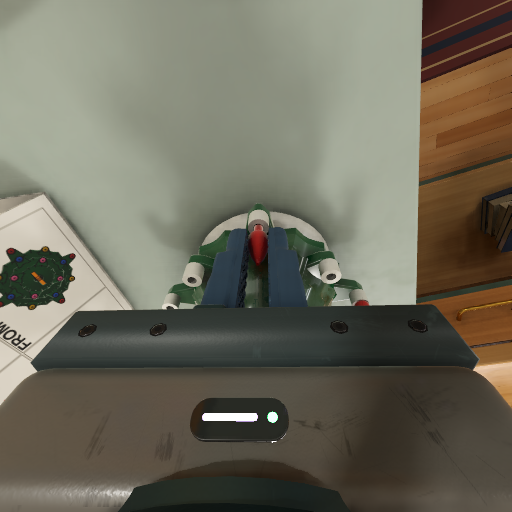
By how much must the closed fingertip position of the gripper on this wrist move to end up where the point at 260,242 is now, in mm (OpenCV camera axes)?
(1, 1, -12)

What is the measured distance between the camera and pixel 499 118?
94.7 cm

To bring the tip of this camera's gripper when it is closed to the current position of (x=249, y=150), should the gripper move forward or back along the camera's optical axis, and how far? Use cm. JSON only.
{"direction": "forward", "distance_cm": 2.9}

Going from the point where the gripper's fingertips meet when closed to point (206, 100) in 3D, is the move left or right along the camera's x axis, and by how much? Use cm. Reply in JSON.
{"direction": "left", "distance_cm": 3.5}

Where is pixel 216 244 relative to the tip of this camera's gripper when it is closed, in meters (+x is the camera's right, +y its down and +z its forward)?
(-0.034, 0.000, 0.044)

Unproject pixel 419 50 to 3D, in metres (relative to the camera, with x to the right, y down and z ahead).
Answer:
(0.098, -0.123, 0.153)

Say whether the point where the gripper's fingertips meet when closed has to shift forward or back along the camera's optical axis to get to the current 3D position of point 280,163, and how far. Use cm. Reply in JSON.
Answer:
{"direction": "forward", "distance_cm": 3.5}

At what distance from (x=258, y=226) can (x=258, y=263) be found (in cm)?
3.3

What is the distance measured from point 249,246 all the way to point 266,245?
0.010 metres

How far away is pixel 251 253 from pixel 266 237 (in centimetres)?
1.6

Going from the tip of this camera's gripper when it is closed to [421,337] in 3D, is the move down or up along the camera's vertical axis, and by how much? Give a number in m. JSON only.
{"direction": "down", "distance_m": 0.030}

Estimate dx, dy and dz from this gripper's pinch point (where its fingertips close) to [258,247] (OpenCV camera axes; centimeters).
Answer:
(0.0, 0.4, -1.4)

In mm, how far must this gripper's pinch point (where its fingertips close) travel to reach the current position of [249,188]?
69

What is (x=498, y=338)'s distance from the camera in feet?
1.467

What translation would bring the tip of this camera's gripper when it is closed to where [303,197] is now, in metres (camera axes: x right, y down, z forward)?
(0.039, -0.041, 0.054)

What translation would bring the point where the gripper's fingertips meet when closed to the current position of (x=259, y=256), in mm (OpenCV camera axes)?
(0, 9, -17)

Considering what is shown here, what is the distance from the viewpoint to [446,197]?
2.819 ft

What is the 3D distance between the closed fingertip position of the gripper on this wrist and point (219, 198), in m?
0.077

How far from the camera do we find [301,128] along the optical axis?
0.182 meters

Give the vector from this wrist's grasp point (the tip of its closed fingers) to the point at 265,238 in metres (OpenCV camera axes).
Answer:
(0.004, -0.002, -0.007)
